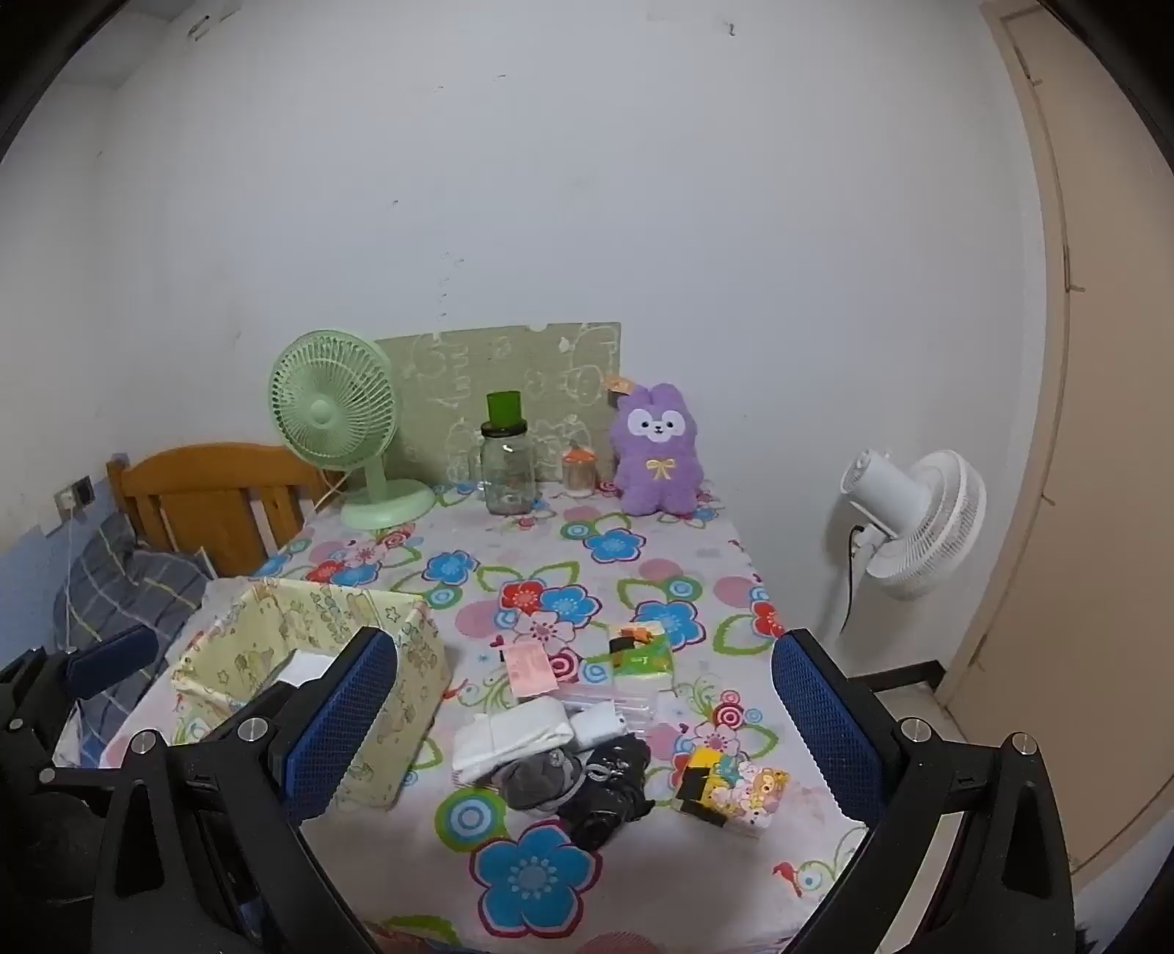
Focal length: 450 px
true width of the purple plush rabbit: 5 in
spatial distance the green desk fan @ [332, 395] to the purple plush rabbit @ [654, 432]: 19 in
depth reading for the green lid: 25 in
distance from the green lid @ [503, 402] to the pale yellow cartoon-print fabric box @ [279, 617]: 17 in
